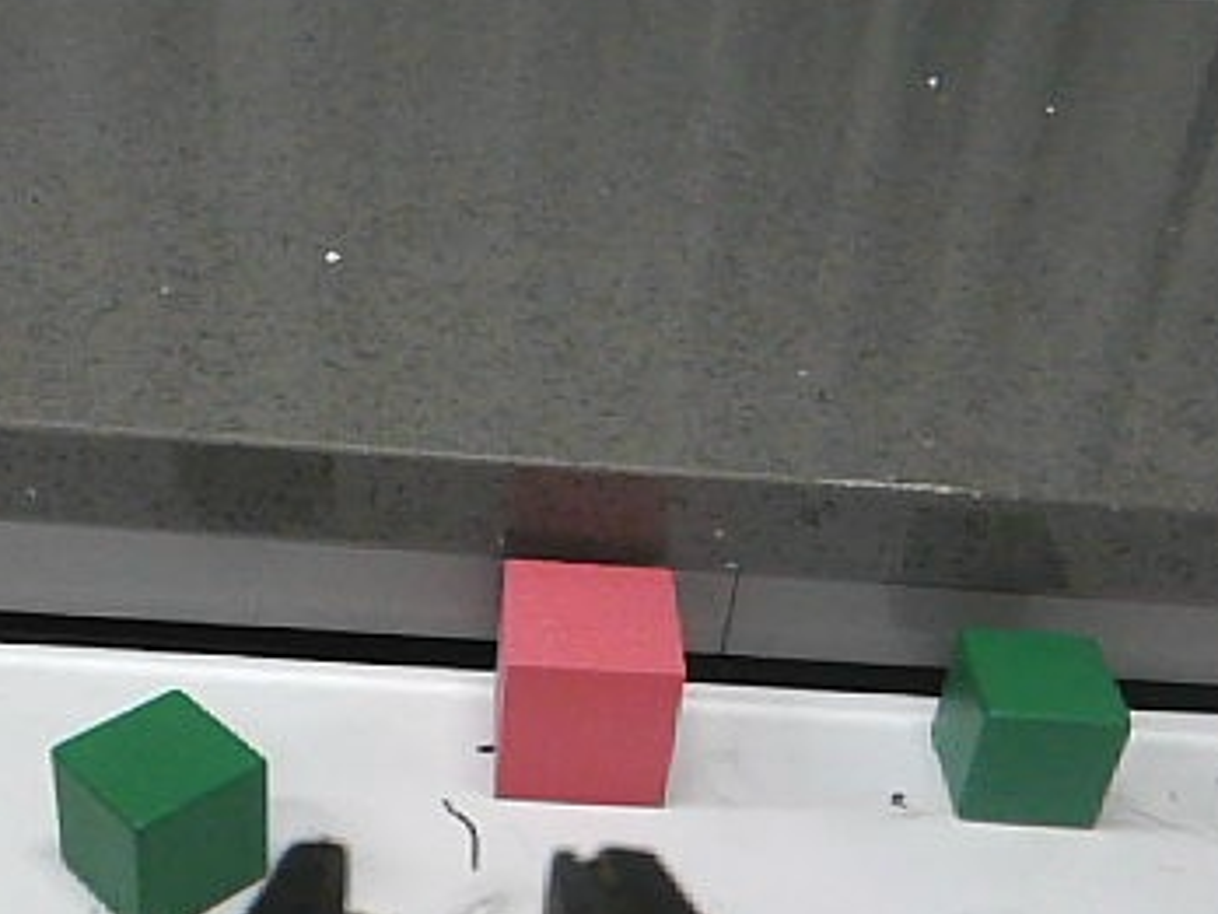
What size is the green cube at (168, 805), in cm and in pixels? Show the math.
Actual span ≈ 7.2 cm
Edge pixels: (67, 864), (258, 755)
Apparent span = √((258 - 67)² + (864 - 755)²) = 220 px
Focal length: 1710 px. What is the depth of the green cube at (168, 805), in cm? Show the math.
Distance from the camera = focal length · actual span / apparent span = 1710 · 7.2 / 220 = 56.0 cm
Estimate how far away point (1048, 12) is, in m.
1.08
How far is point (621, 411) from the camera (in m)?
0.63
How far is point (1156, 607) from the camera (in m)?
0.63
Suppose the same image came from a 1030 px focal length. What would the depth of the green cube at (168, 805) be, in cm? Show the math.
Distance from the camera = focal length · actual span / apparent span = 1030 · 7.2 / 220 = 33.7 cm
